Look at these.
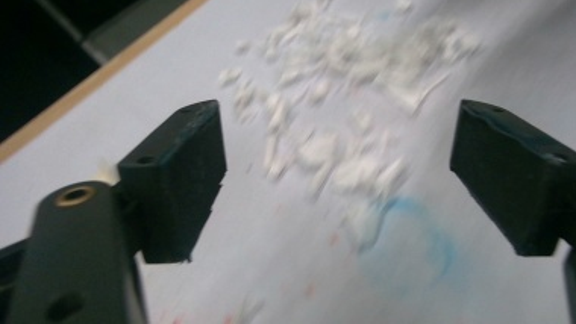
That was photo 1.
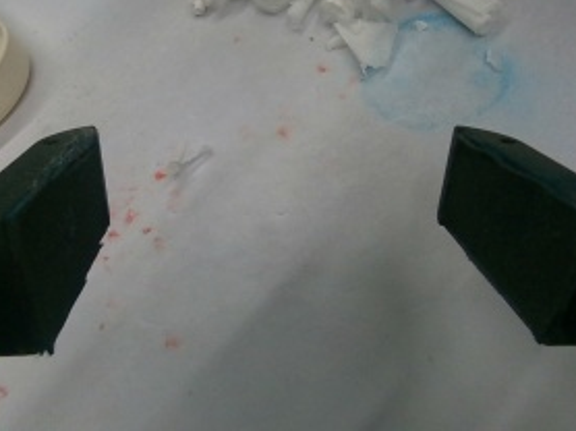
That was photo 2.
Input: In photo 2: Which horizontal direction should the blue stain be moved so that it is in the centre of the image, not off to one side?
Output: Left.
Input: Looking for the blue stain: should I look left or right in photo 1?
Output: Right.
